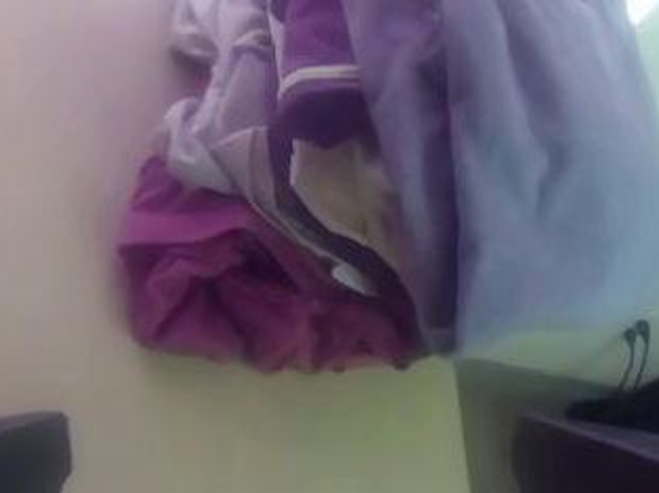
Input: Let me know the depth of pixel <373, 337>. Measure in meters.
Output: 0.404
Input: Which is further off, pixel <471, 282> or pixel <399, 487>?
Output: pixel <399, 487>
Input: checking depth order, pixel <604, 405> or pixel <280, 246> nearer the camera?
Output: pixel <280, 246>
Input: If I'm looking through this camera, how far away is pixel <60, 339> (meters)?
Output: 0.347
